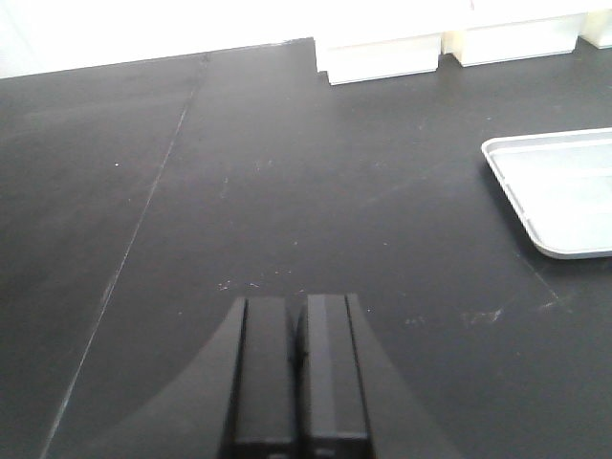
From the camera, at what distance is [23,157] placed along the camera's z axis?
540mm

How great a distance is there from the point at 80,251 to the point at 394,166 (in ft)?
0.896

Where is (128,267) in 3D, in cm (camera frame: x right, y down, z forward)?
(-12.8, 4.5, 35.7)

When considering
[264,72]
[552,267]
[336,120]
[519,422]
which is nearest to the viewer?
[519,422]

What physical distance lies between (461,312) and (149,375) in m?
0.188

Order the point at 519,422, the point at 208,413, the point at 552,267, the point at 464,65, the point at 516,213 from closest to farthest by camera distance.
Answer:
the point at 208,413, the point at 519,422, the point at 552,267, the point at 516,213, the point at 464,65

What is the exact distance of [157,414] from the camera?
73 millimetres

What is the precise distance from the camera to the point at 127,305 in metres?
0.325

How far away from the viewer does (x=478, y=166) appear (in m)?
0.397

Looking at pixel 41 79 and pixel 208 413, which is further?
pixel 41 79

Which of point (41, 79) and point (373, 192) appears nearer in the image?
point (373, 192)

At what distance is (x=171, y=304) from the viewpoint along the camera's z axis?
0.319 m

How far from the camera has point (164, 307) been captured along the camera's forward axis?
319 millimetres

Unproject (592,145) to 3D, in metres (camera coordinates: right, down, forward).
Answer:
(0.243, -0.052, 0.390)

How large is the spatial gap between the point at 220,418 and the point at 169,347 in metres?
0.235

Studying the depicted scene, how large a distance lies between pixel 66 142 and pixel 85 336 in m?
0.328

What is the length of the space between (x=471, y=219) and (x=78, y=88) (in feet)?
2.013

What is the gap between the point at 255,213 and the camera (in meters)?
0.389

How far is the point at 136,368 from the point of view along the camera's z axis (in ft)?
0.924

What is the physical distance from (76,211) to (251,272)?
0.654 ft

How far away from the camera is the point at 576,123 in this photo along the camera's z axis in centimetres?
42.8

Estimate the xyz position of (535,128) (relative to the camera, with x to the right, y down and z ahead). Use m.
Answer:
(0.217, -0.073, 0.430)

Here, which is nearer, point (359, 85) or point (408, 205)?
point (408, 205)
